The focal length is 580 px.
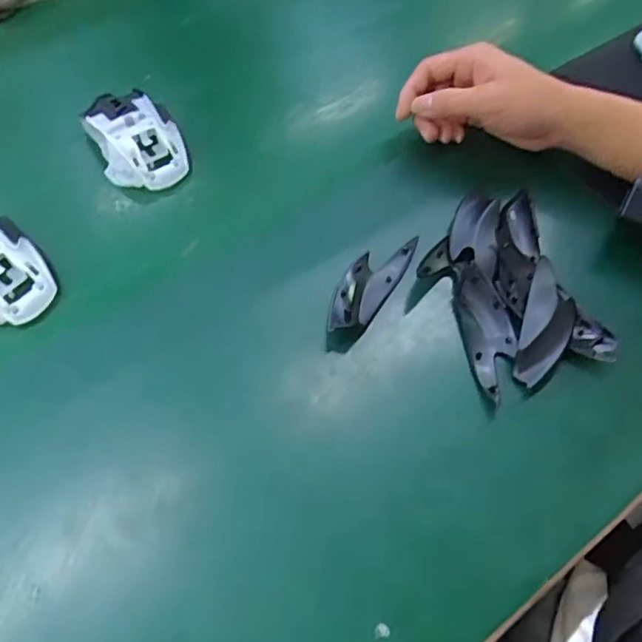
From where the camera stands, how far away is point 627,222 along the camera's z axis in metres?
0.425

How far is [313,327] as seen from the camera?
52.2cm

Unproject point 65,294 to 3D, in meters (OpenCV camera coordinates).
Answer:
(-0.184, -0.019, 0.419)

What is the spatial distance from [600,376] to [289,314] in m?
0.253

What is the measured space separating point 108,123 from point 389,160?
240mm

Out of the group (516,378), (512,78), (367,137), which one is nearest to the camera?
(516,378)

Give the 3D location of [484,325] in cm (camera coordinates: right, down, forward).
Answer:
(11.2, 0.3, 39.9)

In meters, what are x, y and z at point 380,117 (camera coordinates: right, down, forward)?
(0.109, -0.374, 1.070)

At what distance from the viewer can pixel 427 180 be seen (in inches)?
20.11

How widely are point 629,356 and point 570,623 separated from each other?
0.186m

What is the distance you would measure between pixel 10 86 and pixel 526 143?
61.4 cm

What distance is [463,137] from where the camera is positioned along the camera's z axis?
49.2 centimetres

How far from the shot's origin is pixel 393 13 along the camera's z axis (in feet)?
2.094

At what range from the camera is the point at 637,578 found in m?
0.374

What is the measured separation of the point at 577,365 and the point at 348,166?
2.968 feet

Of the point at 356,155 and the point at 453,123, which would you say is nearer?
the point at 453,123

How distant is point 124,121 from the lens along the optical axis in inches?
17.88

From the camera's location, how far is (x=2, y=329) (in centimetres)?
38.7

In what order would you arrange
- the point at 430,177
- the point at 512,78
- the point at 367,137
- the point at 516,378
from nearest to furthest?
the point at 516,378, the point at 512,78, the point at 430,177, the point at 367,137

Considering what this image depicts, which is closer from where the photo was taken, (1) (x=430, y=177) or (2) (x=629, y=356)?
(2) (x=629, y=356)

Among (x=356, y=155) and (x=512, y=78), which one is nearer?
(x=512, y=78)

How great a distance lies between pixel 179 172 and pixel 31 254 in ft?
0.425

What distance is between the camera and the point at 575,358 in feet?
1.294
